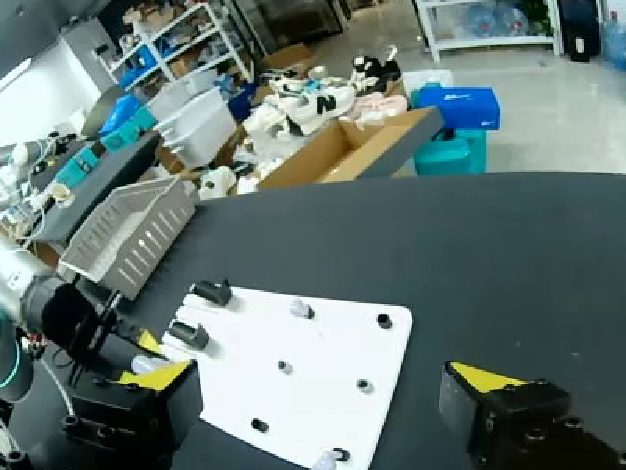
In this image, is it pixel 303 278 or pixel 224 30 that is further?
pixel 224 30

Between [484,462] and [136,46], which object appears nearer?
[484,462]

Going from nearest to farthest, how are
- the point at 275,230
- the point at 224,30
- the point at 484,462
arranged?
the point at 484,462, the point at 275,230, the point at 224,30

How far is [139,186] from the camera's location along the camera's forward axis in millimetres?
664

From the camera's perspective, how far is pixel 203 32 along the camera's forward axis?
3079mm

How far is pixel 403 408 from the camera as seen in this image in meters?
0.23

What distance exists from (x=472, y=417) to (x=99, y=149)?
3.19 metres

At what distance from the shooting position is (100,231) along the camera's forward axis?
0.71 metres

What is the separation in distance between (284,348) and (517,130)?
1805mm

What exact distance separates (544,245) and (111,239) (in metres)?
0.87

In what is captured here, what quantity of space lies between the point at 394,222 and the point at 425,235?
4.4 centimetres

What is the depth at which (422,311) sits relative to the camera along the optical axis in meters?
0.28

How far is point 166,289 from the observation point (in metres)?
0.47

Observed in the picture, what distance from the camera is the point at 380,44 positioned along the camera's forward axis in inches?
129.46

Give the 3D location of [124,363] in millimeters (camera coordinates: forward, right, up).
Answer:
(400, -279, -185)

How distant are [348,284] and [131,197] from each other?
62.8cm

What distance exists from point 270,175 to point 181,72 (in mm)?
3580

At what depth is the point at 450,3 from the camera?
6.859ft

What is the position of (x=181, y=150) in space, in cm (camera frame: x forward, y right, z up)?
(176.5, -76.1, 49.2)

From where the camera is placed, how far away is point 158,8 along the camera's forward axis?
9.478ft

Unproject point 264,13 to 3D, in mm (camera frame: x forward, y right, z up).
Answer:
(3246, -590, 2639)

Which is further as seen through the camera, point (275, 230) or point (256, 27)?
point (256, 27)

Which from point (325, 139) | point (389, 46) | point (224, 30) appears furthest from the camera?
point (389, 46)
